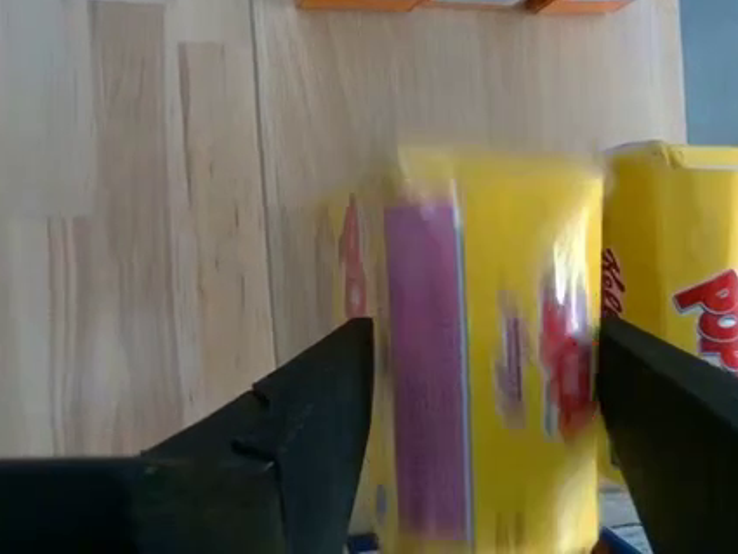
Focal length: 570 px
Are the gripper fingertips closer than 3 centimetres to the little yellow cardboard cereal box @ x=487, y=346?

Yes

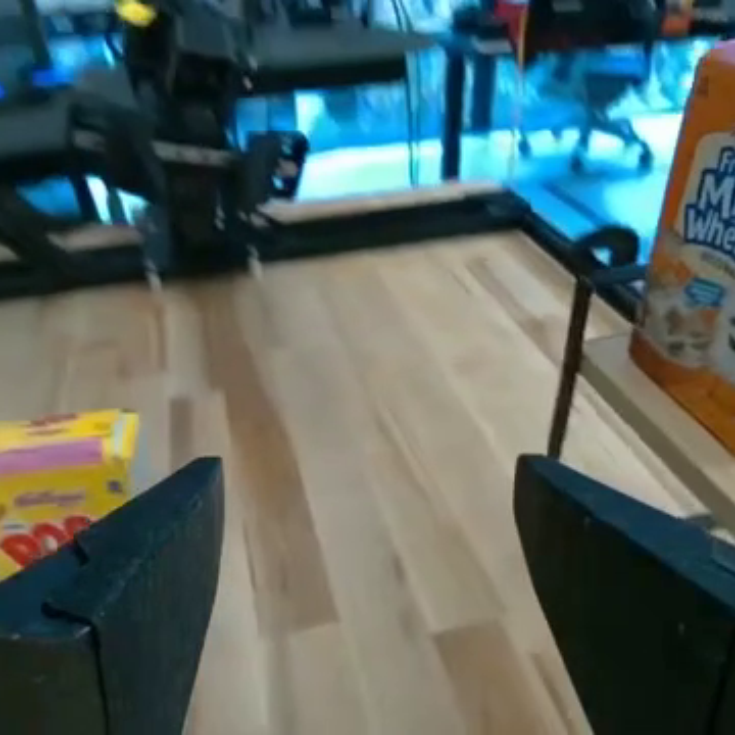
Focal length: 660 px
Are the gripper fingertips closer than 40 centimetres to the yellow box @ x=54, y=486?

Yes

